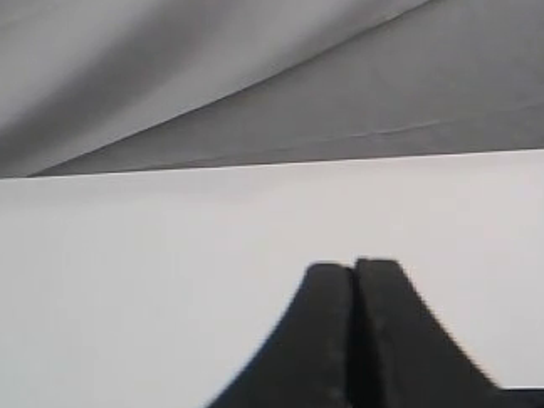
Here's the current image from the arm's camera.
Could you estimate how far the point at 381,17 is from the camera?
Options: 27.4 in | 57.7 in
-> 27.4 in
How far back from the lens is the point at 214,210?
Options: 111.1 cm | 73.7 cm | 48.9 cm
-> 48.9 cm
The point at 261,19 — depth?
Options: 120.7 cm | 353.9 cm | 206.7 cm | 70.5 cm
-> 70.5 cm
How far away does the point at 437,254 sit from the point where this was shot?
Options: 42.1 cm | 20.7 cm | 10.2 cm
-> 42.1 cm
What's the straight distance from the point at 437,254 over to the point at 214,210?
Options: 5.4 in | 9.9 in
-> 5.4 in
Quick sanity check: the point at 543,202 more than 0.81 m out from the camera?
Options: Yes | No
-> No
